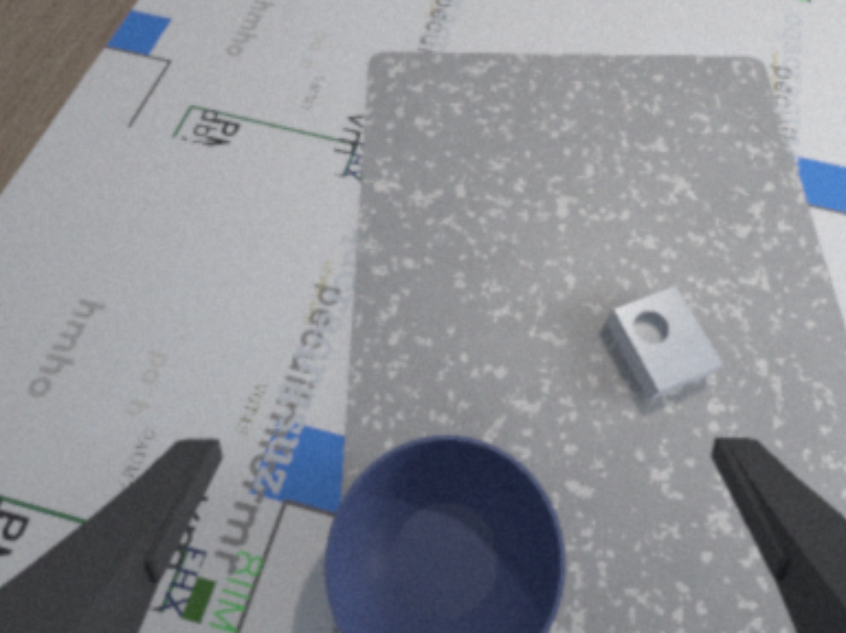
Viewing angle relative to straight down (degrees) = 23
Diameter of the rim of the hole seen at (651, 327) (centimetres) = 2.7
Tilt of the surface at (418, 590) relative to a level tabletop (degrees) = 0
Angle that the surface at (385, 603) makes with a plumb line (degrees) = 47
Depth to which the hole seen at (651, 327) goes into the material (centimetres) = 1.1
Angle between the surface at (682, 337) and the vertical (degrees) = 90
